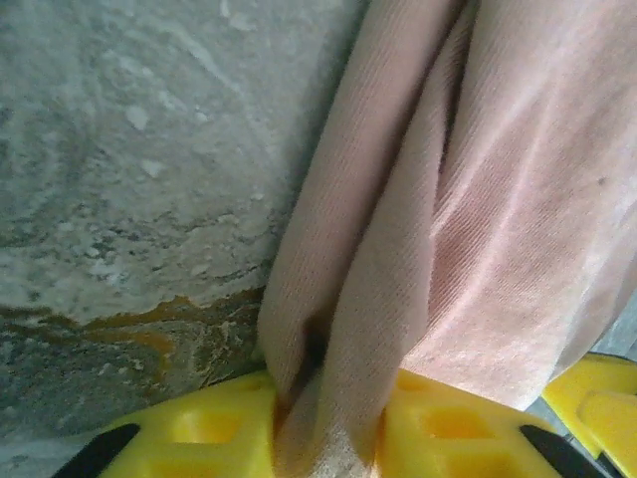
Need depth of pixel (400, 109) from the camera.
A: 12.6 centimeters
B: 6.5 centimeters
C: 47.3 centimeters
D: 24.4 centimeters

B

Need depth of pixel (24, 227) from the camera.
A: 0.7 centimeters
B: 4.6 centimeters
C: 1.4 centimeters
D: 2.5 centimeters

B

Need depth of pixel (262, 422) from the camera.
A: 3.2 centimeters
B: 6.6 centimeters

B

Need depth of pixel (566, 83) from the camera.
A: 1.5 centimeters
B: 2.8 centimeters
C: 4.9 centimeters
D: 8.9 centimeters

D

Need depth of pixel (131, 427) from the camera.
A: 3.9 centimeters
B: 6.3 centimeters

B

